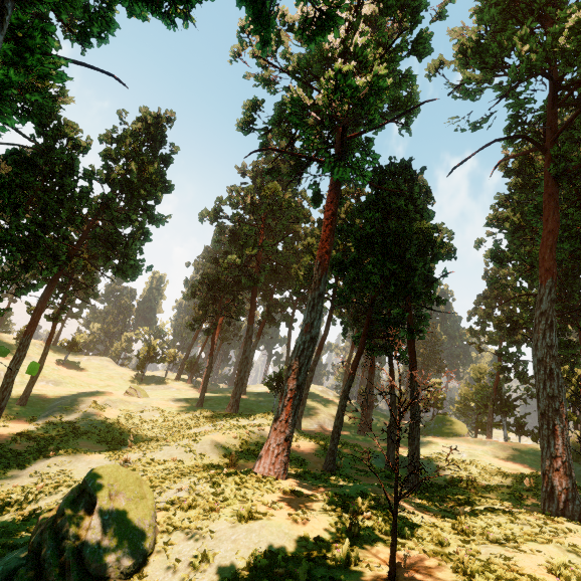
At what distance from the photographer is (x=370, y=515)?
471 inches

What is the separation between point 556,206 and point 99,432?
36.7m

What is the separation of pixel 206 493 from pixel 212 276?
33.2 meters

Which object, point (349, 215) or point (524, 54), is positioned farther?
point (349, 215)

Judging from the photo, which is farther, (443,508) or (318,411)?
(318,411)

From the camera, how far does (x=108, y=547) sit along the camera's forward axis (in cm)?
885

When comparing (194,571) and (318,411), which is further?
(318,411)

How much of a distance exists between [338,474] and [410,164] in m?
23.5

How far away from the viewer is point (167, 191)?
99.5 feet

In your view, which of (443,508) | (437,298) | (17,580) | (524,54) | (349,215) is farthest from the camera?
(349,215)

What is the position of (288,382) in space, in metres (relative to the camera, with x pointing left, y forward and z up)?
(0.07, 16.21, -4.54)

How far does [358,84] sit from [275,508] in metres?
16.7

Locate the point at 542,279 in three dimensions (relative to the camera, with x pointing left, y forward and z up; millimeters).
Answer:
(-13607, 17403, 613)

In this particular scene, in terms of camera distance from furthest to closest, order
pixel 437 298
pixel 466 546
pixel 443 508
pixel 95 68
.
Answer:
pixel 437 298 → pixel 443 508 → pixel 95 68 → pixel 466 546

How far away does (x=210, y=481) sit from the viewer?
13754 millimetres

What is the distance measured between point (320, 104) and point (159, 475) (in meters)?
22.2

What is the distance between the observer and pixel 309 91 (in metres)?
24.0

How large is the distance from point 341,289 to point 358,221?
17.9 metres

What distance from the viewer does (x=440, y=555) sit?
10.00m

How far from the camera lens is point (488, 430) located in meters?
50.2

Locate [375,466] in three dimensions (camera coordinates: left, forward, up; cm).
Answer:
(-682, 2635, -1407)

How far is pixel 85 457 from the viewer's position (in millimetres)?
19755

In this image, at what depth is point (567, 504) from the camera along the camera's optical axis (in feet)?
44.1
